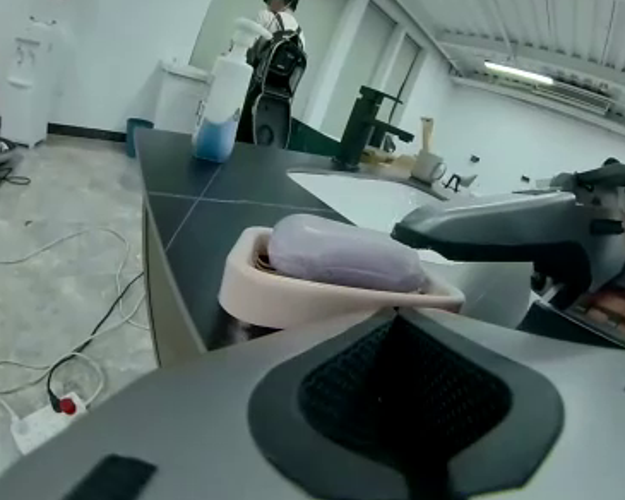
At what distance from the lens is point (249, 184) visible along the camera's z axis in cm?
30.4

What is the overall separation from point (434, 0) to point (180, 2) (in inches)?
126.17

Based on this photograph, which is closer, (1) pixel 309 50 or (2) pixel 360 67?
(1) pixel 309 50

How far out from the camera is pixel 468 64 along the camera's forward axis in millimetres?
3245

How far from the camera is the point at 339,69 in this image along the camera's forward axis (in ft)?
9.589

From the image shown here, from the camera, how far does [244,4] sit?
198.0 centimetres

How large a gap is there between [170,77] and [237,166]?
2198 millimetres

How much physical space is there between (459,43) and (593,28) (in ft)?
7.128

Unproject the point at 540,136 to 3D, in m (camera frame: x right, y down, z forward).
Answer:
(3.903, -1.826, 3.021)

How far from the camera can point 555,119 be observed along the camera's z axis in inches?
107.65

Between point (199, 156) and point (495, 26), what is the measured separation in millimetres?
4239

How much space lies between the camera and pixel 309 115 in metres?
3.204

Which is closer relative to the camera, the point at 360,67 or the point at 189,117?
the point at 189,117

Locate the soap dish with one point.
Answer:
[315,305]

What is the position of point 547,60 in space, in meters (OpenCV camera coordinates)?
(3.119, -2.492, 1.910)

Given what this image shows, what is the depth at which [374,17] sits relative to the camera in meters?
2.688

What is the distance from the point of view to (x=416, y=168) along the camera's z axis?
724 mm

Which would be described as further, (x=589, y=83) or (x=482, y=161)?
(x=482, y=161)
